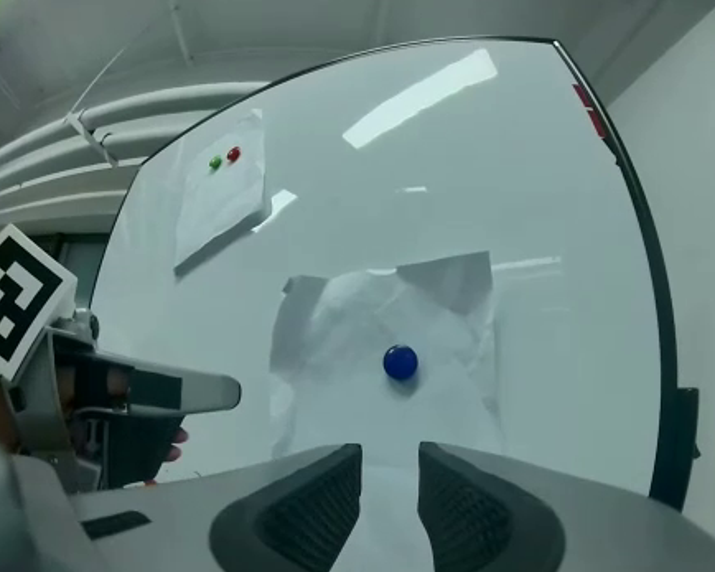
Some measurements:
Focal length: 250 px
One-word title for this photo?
Whiteboard
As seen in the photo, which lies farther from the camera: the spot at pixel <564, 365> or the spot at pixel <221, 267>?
the spot at pixel <221, 267>
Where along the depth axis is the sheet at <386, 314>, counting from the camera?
221mm
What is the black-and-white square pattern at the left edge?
A fiducial marker
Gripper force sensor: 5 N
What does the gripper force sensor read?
5 N
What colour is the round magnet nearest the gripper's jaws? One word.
Blue
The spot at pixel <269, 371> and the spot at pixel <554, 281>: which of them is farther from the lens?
the spot at pixel <269, 371>
